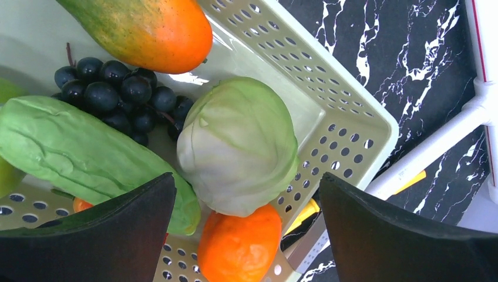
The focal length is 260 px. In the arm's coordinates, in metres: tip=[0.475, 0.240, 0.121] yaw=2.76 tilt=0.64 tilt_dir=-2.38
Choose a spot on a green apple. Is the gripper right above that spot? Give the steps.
Green apple: pixel (11, 174)
Where the gripper would land: (244, 173)
Gap right in the image ~ -0.133 m
Gap up in the image ~ 0.001 m
Image right, in the arm's axes = (cos(yaw), sin(yaw)) = (cos(2.76), sin(2.76)) = (-0.928, 0.372)
Image up, in the arm's axes = (-sin(yaw), cos(yaw)) = (-0.372, -0.928)
Move = gap right * image right + gap up * image up = -0.133 * (-0.928, 0.372) + 0.001 * (-0.372, -0.928) = (0.123, -0.050) m
New position = tip + move = (0.475, 0.240) + (0.123, -0.050) = (0.598, 0.190) m
Distance to move = sqrt(0.123**2 + (-0.050)**2) = 0.133 m
Lined up (within 0.02 m)? 0.133 >= 0.02, so no
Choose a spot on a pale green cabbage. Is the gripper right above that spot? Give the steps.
Pale green cabbage: pixel (237, 146)
Where the gripper would land: (244, 173)
Gap right in the image ~ -0.004 m
Gap up in the image ~ 0.017 m
Image right, in the arm's axes = (cos(yaw), sin(yaw)) = (cos(2.76), sin(2.76)) = (-0.928, 0.372)
Image up, in the arm's axes = (-sin(yaw), cos(yaw)) = (-0.372, -0.928)
Move = gap right * image right + gap up * image up = -0.004 * (-0.928, 0.372) + 0.017 * (-0.372, -0.928) = (-0.003, -0.017) m
New position = tip + move = (0.475, 0.240) + (-0.003, -0.017) = (0.472, 0.223) m
Distance to move = sqrt((-0.003)**2 + (-0.017)**2) = 0.017 m
Lined up (within 0.02 m)? 0.017 < 0.02, so yes
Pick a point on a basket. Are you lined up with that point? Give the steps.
Basket: pixel (266, 50)
Where the gripper would land: (244, 173)
Gap right in the image ~ 0.039 m
Gap up in the image ~ 0.073 m
Image right, in the arm's axes = (cos(yaw), sin(yaw)) = (cos(2.76), sin(2.76)) = (-0.928, 0.372)
Image up, in the arm's axes = (-sin(yaw), cos(yaw)) = (-0.372, -0.928)
Move = gap right * image right + gap up * image up = 0.039 * (-0.928, 0.372) + 0.073 * (-0.372, -0.928) = (-0.063, -0.053) m
New position = tip + move = (0.475, 0.240) + (-0.063, -0.053) = (0.412, 0.187) m
Distance to move = sqrt((-0.063)**2 + (-0.053)**2) = 0.082 m
Lined up (within 0.02 m)? 0.082 >= 0.02, so no
